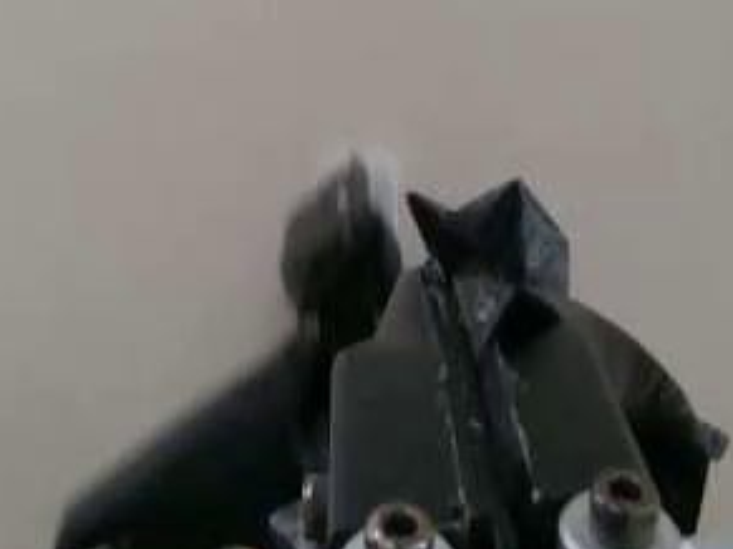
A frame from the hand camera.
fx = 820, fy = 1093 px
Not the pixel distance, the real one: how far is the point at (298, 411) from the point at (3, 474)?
26 cm
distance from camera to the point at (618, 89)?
49 cm
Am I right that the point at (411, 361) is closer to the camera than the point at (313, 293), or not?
yes
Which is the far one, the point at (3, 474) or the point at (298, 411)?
the point at (3, 474)
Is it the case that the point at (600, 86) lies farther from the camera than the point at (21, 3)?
no
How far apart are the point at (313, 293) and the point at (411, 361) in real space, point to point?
37 cm
